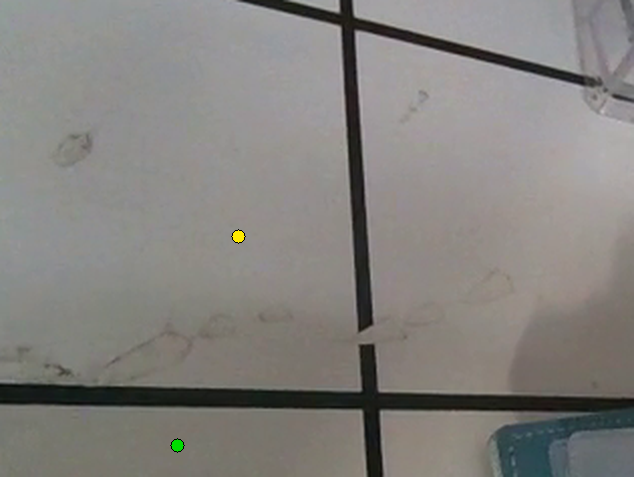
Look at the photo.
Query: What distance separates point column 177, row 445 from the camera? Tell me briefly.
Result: Roughly 15.6 centimetres from the viewpoint.
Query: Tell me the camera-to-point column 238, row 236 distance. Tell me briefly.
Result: 17.9 centimetres from the camera.
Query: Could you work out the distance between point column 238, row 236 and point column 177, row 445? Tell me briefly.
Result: I get 4.7 centimetres.
